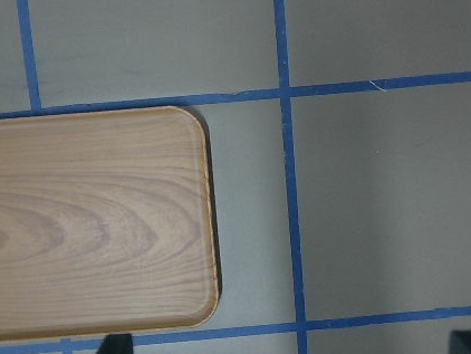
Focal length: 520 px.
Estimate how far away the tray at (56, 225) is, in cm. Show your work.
True size ≈ 22.4 cm
Edges: (46, 117), (63, 336)
Size in pixels = √((63 - 46)² + (336 - 117)²) = 220 px
Distance from the camera = focal length · true size / size in pixels = 520 · 22.4 / 220 = 52.9 cm
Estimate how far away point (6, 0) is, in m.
0.493
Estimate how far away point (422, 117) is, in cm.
51.4
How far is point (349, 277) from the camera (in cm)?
53.1
